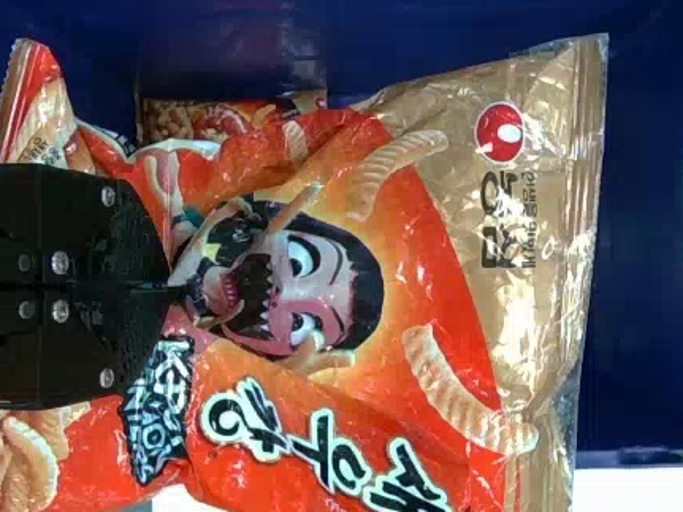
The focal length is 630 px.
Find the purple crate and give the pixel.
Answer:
[656,2]

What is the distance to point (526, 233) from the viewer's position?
161mm

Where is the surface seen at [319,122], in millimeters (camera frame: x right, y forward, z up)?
(-6, 185, 39)

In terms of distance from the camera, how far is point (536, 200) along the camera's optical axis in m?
0.162

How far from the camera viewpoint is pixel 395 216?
0.165 metres

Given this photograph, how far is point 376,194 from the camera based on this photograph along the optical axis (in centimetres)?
16.5

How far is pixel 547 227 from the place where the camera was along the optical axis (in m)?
0.161

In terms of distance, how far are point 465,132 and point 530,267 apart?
0.131 feet

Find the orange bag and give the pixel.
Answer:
(339,335)

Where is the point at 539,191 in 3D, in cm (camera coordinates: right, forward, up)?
(5.2, 16.2, 1.7)

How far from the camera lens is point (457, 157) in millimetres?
165

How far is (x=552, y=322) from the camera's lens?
0.527ft

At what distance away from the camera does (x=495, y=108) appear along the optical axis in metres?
0.166
